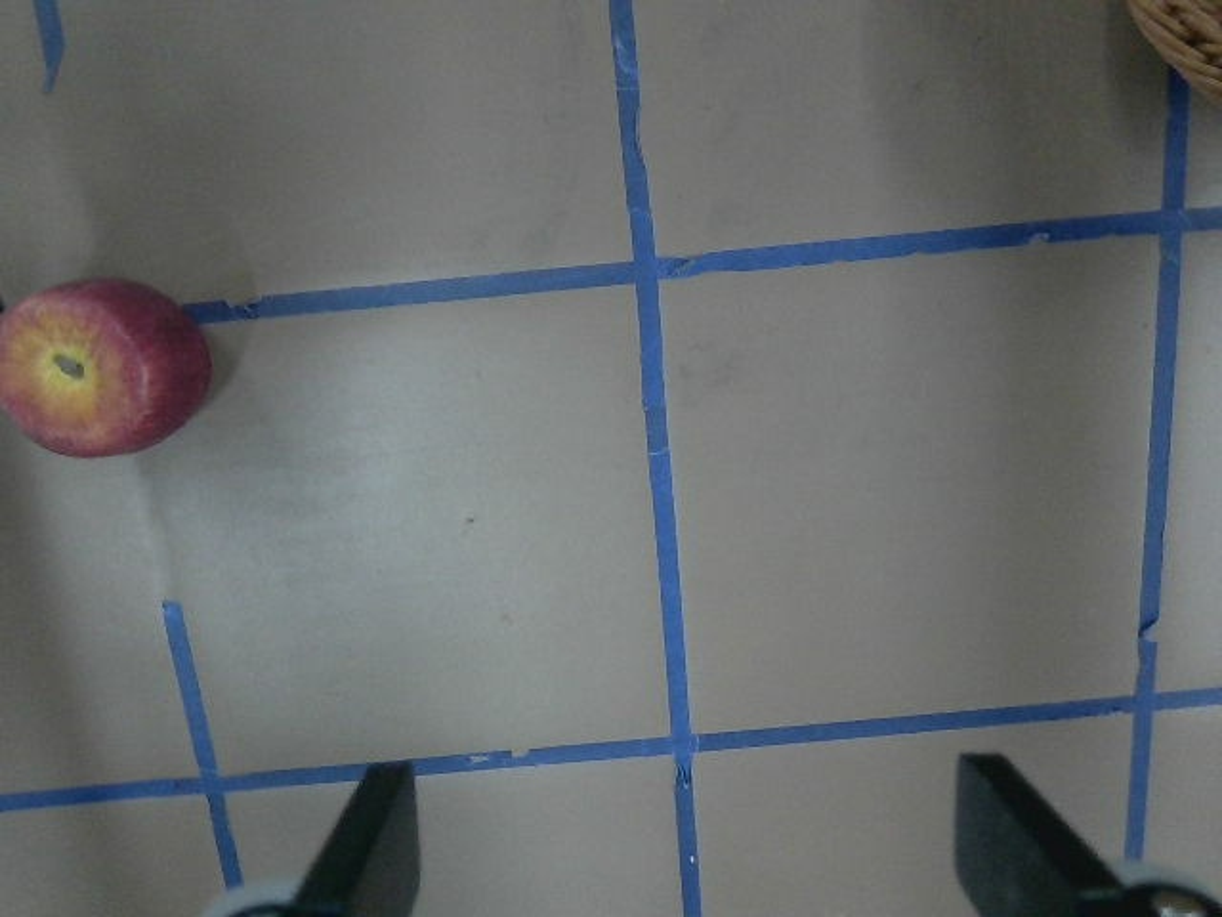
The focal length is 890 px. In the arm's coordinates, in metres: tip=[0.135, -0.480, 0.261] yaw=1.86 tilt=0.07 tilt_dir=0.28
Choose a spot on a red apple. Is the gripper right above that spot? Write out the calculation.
Red apple: pixel (104, 362)
Where the gripper would land: (641, 483)
Error right in the picture ~ -0.208 m
Error up in the picture ~ 0.067 m
Picture right, in the arm's axes = (cos(yaw), sin(yaw)) = (cos(1.86), sin(1.86)) = (-0.285, 0.958)
Picture up, in the arm's axes = (-sin(yaw), cos(yaw)) = (-0.958, -0.285)
Move = error right * picture right + error up * picture up = -0.208 * (-0.285, 0.958) + 0.067 * (-0.958, -0.285) = (-0.005, -0.218) m
Goal = tip + move = (0.135, -0.480) + (-0.005, -0.218) = (0.130, -0.698) m
Length of the move = sqrt((-0.005)**2 + (-0.218)**2) = 0.218 m
Lined up (within 0.02 m)? 0.218 >= 0.02, so no
